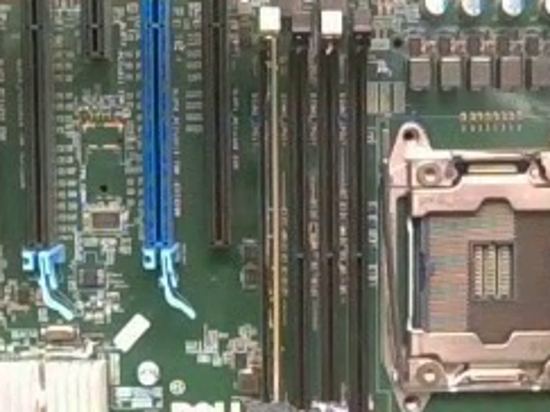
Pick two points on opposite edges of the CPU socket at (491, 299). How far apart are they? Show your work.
Actual size: about 8.4 cm
Opposite edges: (489, 153), (493, 393)
Size in the image = sqrt((493 - 489)^2 + (393 - 153)^2) = 240 px
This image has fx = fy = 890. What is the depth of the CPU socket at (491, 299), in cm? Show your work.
Distance from the camera = focal length * actual size / size in the image = 890 * 8.4 / 240 = 31.1 cm
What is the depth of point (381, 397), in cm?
31.7
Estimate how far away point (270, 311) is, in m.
0.31
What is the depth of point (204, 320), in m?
0.32
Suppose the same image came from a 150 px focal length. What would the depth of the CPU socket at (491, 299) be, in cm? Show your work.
Distance from the camera = focal length * actual size / size in the image = 150 * 8.4 / 240 = 5.2 cm
